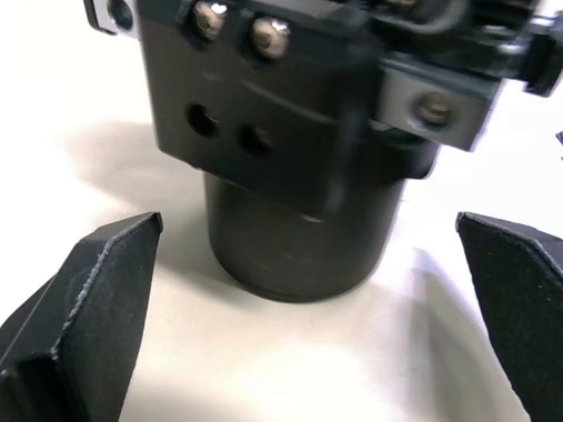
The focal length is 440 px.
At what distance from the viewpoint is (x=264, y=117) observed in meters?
0.063

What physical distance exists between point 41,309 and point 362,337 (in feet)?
0.217

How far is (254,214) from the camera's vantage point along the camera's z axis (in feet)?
0.285

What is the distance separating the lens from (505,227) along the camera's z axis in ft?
0.275

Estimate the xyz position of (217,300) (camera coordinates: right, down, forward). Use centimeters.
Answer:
(-1.5, 2.1, 10.4)

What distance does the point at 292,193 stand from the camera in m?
0.067

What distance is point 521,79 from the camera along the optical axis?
72 millimetres

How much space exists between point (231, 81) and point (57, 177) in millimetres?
88

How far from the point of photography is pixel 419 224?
122 mm

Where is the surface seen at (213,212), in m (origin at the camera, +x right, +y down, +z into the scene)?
(-0.015, 0.000, 0.097)

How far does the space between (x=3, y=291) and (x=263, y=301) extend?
0.060 meters

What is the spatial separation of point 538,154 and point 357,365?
105 mm

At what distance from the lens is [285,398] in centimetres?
8.8

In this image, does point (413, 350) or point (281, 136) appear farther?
point (413, 350)

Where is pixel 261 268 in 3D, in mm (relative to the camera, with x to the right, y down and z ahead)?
(-4, 13, 97)

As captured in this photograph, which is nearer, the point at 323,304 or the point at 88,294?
the point at 88,294

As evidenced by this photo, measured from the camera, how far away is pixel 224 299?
0.105m

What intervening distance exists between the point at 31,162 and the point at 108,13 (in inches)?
2.69

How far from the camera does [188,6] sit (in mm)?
60

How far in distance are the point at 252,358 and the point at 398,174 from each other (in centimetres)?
4.9
